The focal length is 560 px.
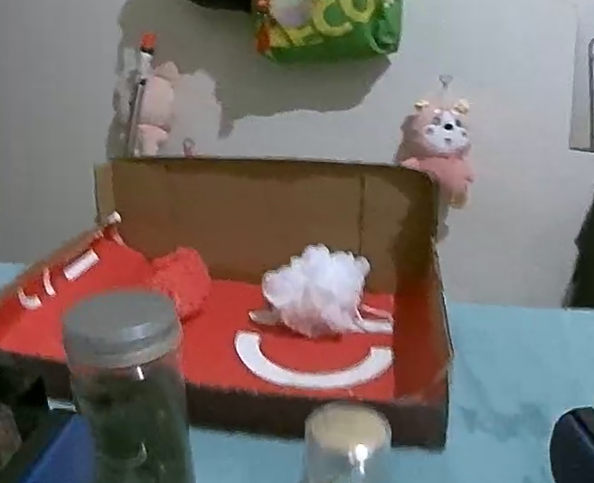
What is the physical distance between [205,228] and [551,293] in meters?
1.10

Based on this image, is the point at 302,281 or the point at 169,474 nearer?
the point at 169,474

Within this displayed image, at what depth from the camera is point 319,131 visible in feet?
4.46

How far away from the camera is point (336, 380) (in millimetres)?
417

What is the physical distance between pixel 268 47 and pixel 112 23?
503 millimetres

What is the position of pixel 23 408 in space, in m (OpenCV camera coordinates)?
(-0.157, 0.094, 0.279)

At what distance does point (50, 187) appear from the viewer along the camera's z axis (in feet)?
5.06

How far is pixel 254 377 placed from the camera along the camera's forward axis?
42.0 cm

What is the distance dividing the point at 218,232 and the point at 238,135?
0.85 metres

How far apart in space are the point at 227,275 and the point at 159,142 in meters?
0.84

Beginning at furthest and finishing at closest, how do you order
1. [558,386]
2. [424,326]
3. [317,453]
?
[424,326] > [558,386] > [317,453]

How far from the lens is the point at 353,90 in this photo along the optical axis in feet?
4.31

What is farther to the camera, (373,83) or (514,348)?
(373,83)

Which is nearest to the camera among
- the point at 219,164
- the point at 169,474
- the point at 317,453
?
the point at 317,453

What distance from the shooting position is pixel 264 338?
0.48m

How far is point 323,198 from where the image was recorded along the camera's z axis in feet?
1.85

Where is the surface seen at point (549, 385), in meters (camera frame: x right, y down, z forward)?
(0.205, 0.117, 0.408)

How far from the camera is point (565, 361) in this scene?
445 mm

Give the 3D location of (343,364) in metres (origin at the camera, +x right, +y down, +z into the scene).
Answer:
(0.037, 0.100, 0.445)

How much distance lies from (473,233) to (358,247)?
2.872 ft

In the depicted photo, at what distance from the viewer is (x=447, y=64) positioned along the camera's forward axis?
1.25 m

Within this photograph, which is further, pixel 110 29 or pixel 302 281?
pixel 110 29

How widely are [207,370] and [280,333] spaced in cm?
8.9
